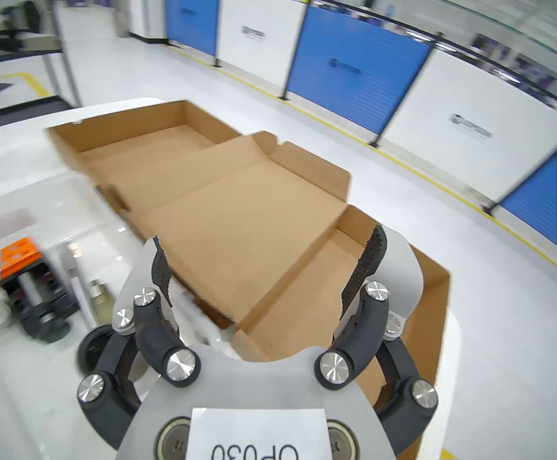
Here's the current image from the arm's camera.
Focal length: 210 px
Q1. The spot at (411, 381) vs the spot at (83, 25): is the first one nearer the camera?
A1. yep

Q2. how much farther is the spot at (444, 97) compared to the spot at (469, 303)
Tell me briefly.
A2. My estimate is 0.68 metres.

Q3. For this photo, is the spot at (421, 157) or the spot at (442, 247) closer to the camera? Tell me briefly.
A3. It looks like the spot at (442, 247) is nearer.

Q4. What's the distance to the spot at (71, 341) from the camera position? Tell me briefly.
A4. I'd say 0.23 metres.

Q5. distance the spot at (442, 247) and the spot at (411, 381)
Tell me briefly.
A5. My estimate is 2.05 metres.

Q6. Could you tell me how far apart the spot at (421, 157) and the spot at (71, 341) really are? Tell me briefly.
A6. About 3.15 metres, straight-line.

